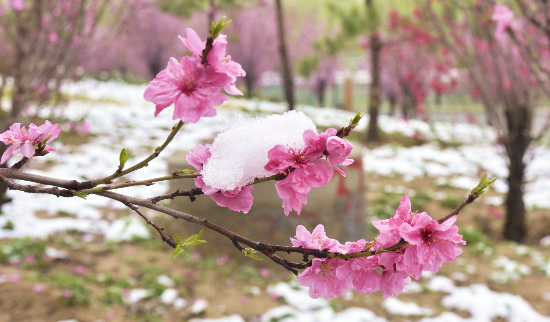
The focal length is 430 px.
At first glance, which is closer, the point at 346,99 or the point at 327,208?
the point at 327,208

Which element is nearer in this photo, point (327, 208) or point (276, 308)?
point (276, 308)

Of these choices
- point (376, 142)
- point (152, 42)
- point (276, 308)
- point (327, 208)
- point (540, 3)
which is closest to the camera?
point (540, 3)

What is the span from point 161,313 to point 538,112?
22639mm

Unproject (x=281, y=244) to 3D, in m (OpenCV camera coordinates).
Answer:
(0.06, 0.78, 4.08)

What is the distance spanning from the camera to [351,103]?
19766mm

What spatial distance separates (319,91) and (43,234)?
723 inches

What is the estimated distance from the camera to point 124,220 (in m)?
4.98

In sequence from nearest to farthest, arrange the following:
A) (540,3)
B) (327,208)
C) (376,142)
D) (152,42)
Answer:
(540,3), (327,208), (376,142), (152,42)

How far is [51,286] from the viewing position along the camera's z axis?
10.7 ft

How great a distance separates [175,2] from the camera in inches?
310

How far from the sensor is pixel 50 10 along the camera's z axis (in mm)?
3332

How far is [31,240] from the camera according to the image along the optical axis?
4.02m

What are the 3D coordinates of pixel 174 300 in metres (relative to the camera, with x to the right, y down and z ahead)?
(-0.82, 1.13, 3.53)

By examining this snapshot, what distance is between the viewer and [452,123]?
732cm

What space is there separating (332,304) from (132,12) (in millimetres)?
3622

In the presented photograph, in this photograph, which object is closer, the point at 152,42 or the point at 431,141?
the point at 431,141

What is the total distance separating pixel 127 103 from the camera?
11.4 meters

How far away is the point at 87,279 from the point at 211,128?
583cm

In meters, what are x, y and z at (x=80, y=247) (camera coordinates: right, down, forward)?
(-1.92, 0.85, 4.28)

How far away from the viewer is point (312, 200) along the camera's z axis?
4.07 m

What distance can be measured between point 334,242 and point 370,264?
81 mm

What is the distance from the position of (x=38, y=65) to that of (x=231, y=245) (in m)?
2.31
